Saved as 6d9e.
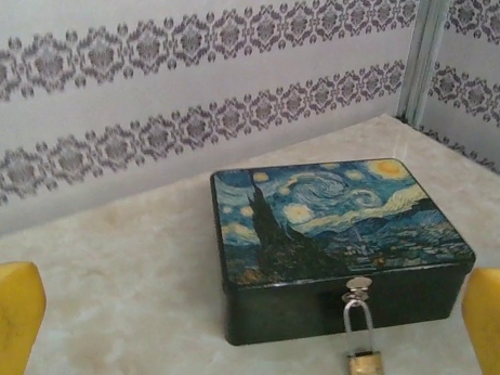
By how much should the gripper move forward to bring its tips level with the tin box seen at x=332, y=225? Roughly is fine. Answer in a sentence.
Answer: Along the tool axis, the tin box seen at x=332, y=225 sits beyond the tool tip by 28 cm.
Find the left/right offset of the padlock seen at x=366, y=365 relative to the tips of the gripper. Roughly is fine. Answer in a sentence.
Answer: The off-center distance of the padlock seen at x=366, y=365 from the gripper centerline is 10 cm to the right.
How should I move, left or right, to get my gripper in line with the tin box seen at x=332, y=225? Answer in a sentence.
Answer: From the hand's current position, the tin box seen at x=332, y=225 is to the right.
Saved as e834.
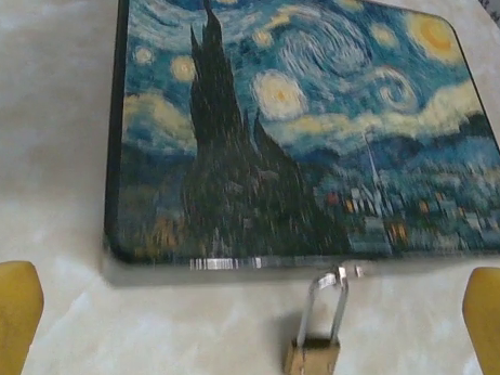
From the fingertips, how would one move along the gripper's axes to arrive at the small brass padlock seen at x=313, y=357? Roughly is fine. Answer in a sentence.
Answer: For the jaws to reach the small brass padlock seen at x=313, y=357, they need to travel 3 cm to the right, 15 cm down and 9 cm forward.
